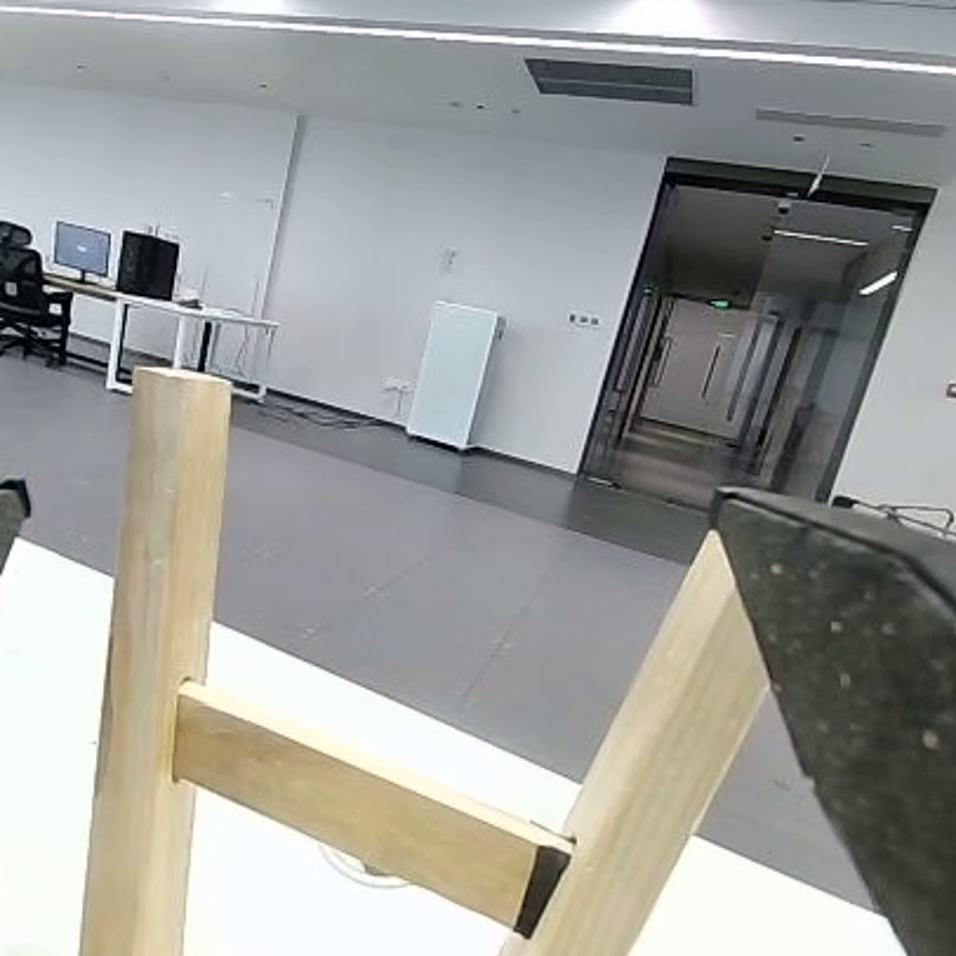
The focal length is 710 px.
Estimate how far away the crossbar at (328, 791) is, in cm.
18.1
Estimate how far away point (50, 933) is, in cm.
27.2
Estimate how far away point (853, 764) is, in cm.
6.7
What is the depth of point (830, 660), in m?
0.071
